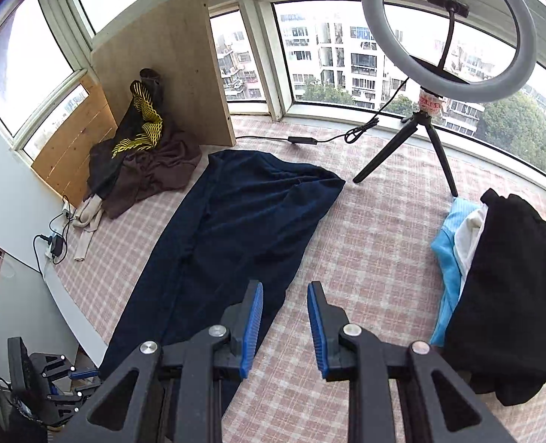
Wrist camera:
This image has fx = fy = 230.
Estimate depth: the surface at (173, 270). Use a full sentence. Measured from the camera, the surface at (173, 270) is 35.1 centimeters away.
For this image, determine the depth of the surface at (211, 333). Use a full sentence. The z-distance from the camera to the surface at (211, 333) is 7.3 centimeters.
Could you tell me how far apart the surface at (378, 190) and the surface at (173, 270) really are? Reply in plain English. Straight-line distance, the surface at (378, 190) to the surface at (173, 270): 36.7 centimeters.
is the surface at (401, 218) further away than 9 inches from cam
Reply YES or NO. YES
